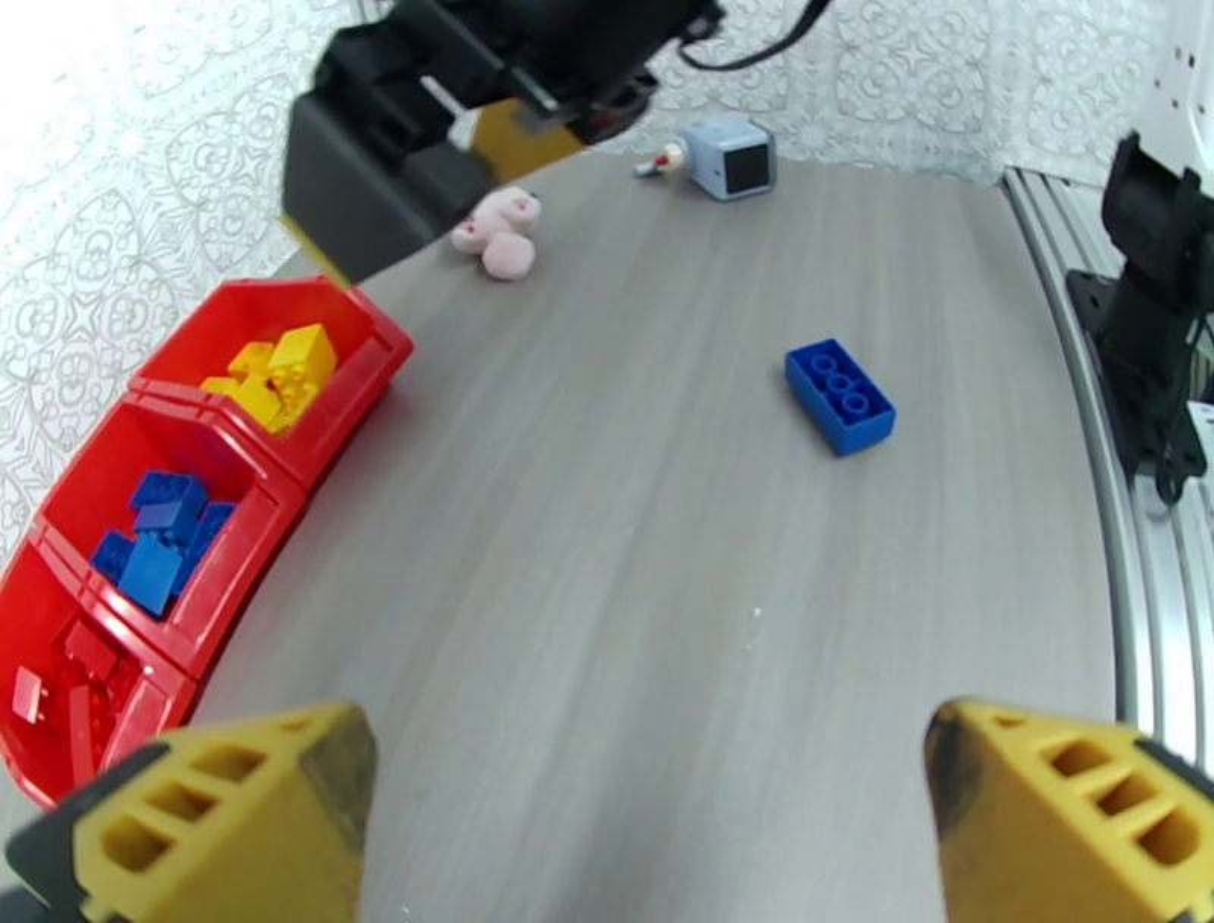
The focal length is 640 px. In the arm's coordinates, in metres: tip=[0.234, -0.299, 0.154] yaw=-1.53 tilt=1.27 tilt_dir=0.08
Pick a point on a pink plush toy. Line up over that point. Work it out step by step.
Pink plush toy: at (503, 219)
Going straight down, the gripper lands at: (694, 855)
Gap right in the image ≈ -0.115 m
Gap up in the image ≈ 0.418 m
Image right, in the arm's axes = (cos(yaw), sin(yaw)) = (cos(-1.53), sin(-1.53)) = (0.041, -0.999)
Image up, in the arm's axes = (-sin(yaw), cos(yaw)) = (0.999, 0.041)
Move = gap right × image right + gap up × image up = -0.115 × (0.041, -0.999) + 0.418 × (0.999, 0.041) = (0.413, 0.132) m
Goal = tip + move = (0.234, -0.299) + (0.413, 0.132) = (0.647, -0.167) m
Length of the move = √(0.413² + 0.132²) = 0.434 m
Lined up already (within 0.02 m)? 0.434 ≥ 0.02, so no
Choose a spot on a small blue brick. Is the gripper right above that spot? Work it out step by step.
Small blue brick: at (154, 565)
Going straight down, the gripper lands at: (694, 855)
Gap right in the image ≈ -0.286 m
Gap up in the image ≈ 0.111 m
Image right, in the arm's axes = (cos(yaw), sin(yaw)) = (cos(-1.53), sin(-1.53)) = (0.041, -0.999)
Image up, in the arm's axes = (-sin(yaw), cos(yaw)) = (0.999, 0.041)
Move = gap right × image right + gap up × image up = -0.286 × (0.041, -0.999) + 0.111 × (0.999, 0.041) = (0.099, 0.290) m
Goal = tip + move = (0.234, -0.299) + (0.099, 0.290) = (0.333, -0.009) m
Length of the move = √(0.099² + 0.290²) = 0.306 m
Lined up (within 0.02 m)? 0.306 ≥ 0.02, so no
